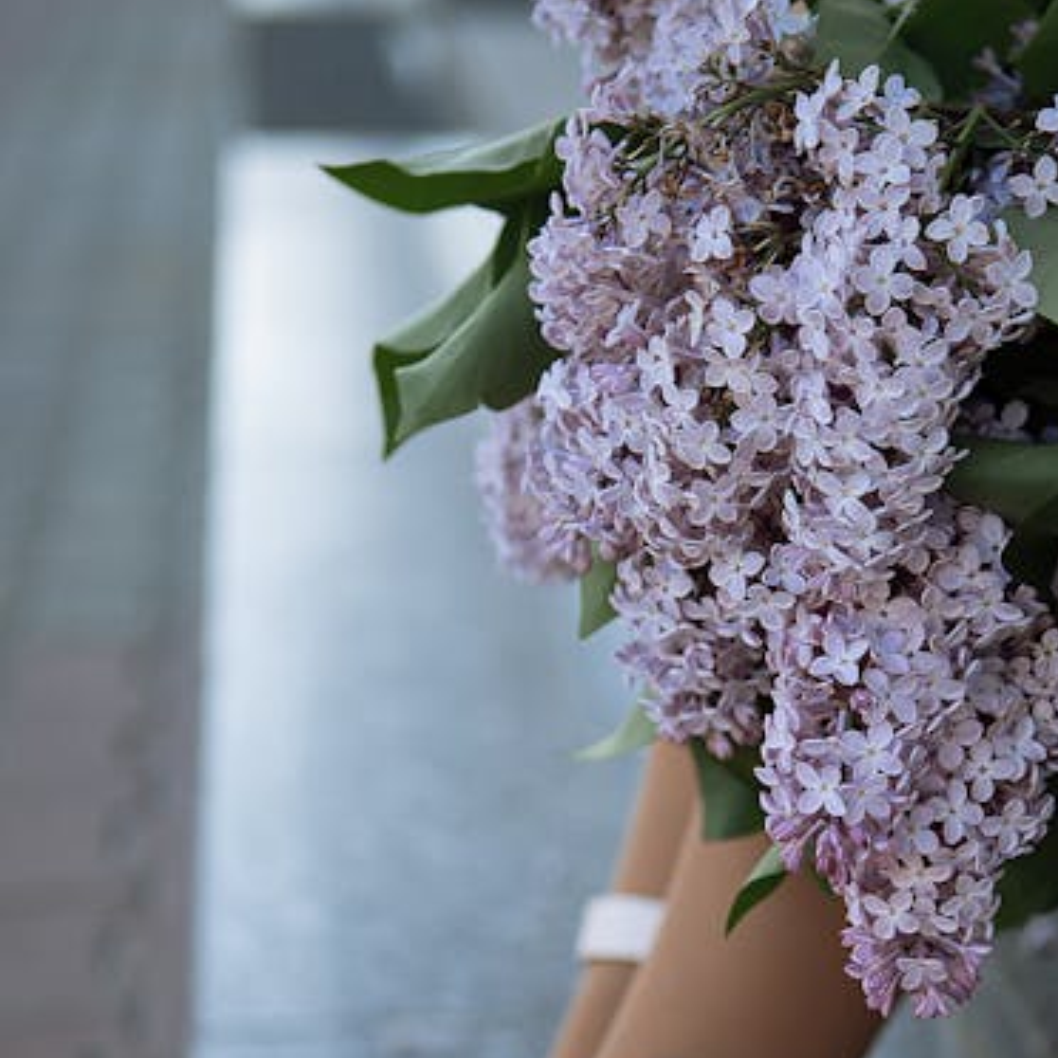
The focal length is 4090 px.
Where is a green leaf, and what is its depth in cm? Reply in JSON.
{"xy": [462, 174], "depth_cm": 110.2}
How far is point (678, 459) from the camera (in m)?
1.020
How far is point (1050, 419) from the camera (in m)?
1.078
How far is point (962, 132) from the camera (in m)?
1.026
